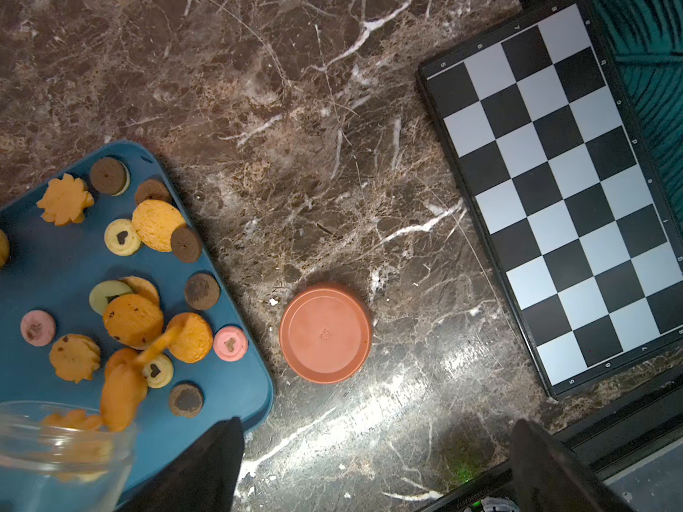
1. How far ahead, along the approach direction, is the brown lid from the gripper fingers? (in cm) Answer in a sentence. It may not be in the frame, in which case answer "not visible".
Along the gripper's pointing direction, the brown lid lies ahead of the fingertips by 14.4 cm.
2. Am I to the right of the chessboard at (565, 200), meaning I should slide left? (Y/N)
It may not be in the frame, in which case answer "not visible".
N.
